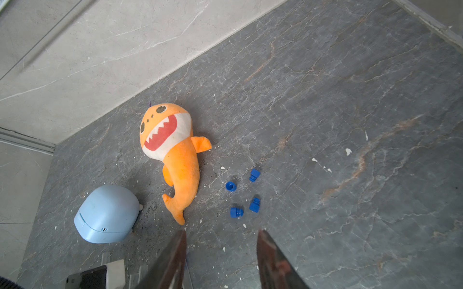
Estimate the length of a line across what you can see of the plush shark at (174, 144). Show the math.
Physical span: about 18.5 cm
Endpoints: (158, 104), (196, 194)
Span in the image = sqrt((196 - 158)^2 + (194 - 104)^2) = 98 px
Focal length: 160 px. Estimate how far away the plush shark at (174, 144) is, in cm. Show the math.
Distance = focal length * physical span / span in the image = 160 * 18.5 / 98 = 30.2 cm
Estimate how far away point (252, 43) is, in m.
0.410
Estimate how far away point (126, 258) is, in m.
0.347
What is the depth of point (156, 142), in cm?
30.9
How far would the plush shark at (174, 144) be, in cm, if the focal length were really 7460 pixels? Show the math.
Distance = focal length * physical span / span in the image = 7460 * 18.5 / 98 = 1408.3 cm
